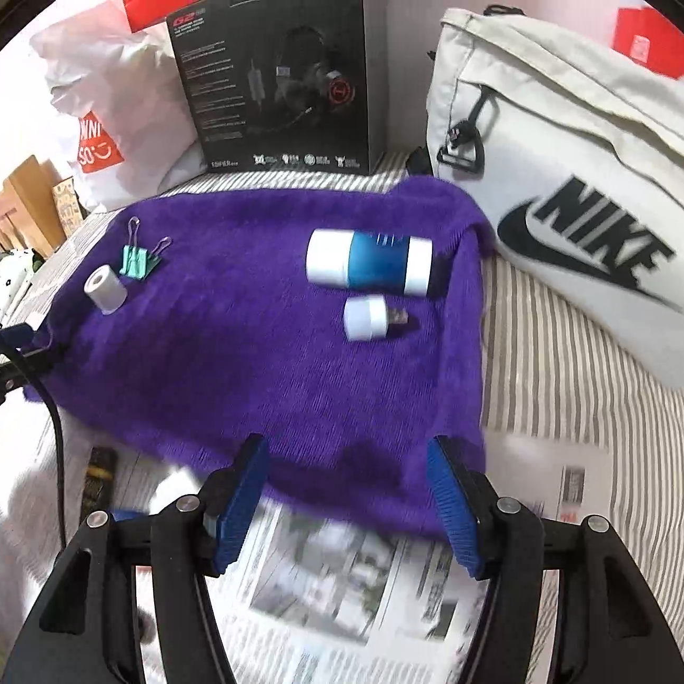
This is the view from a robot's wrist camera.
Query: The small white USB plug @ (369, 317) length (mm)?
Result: 37 millimeters, roughly.
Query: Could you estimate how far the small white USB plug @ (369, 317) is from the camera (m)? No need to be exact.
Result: Its depth is about 0.17 meters.
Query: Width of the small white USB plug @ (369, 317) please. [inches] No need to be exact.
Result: Approximately 1 inch.
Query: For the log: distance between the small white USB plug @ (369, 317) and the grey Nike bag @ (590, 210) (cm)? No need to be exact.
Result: They're about 15 centimeters apart.
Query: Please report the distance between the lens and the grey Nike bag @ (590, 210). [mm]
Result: It's roughly 139 millimeters from the lens.
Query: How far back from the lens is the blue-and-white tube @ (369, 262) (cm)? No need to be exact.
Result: Roughly 18 centimeters.
